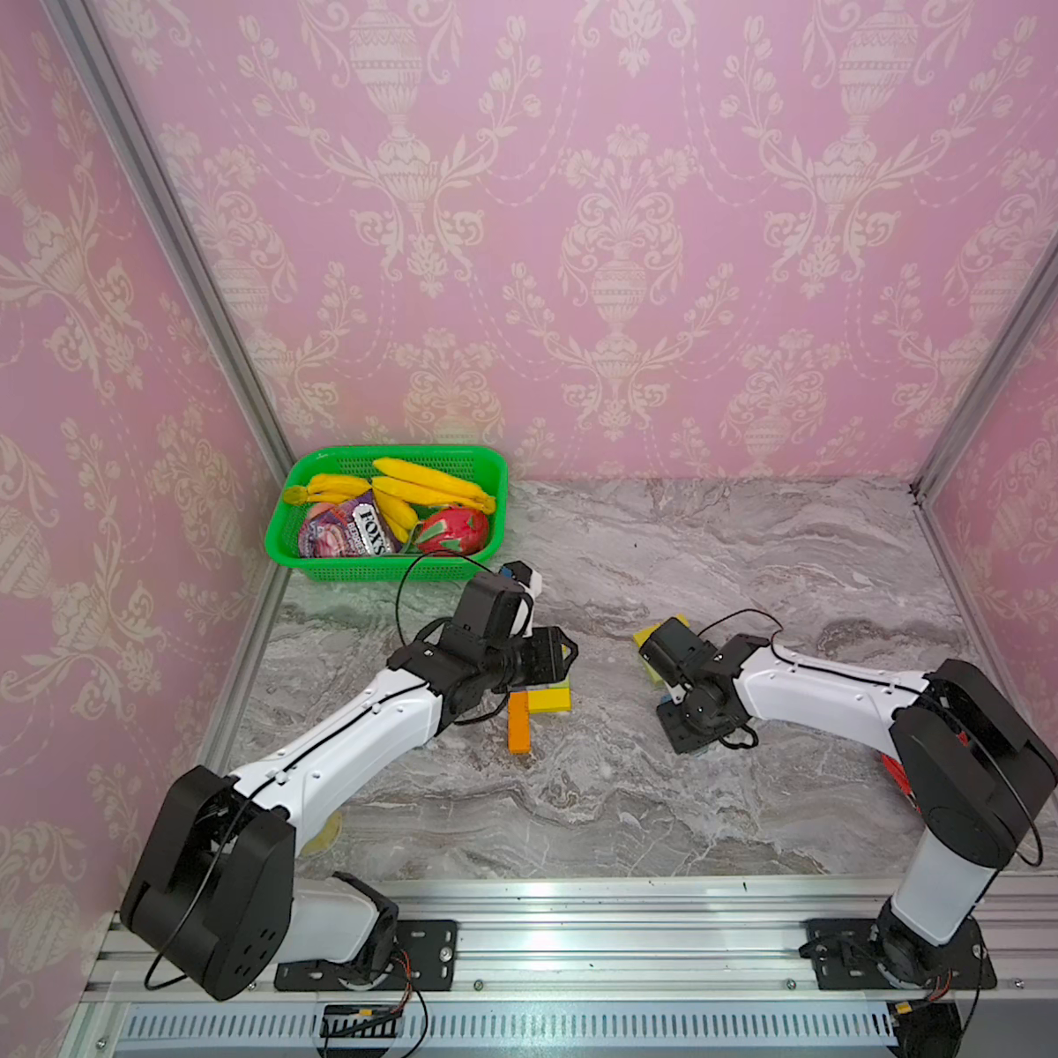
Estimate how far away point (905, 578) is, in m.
1.10
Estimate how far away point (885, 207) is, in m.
0.86
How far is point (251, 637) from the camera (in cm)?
109.0
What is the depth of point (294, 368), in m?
1.07
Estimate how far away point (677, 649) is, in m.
0.74
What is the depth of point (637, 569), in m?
1.11
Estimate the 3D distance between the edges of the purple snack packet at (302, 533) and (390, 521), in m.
0.14
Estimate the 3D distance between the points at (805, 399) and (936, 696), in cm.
70.6
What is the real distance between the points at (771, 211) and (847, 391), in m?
0.35
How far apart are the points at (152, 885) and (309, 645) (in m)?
0.61
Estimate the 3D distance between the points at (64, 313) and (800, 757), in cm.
104.3
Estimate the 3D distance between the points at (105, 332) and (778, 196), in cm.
84.7
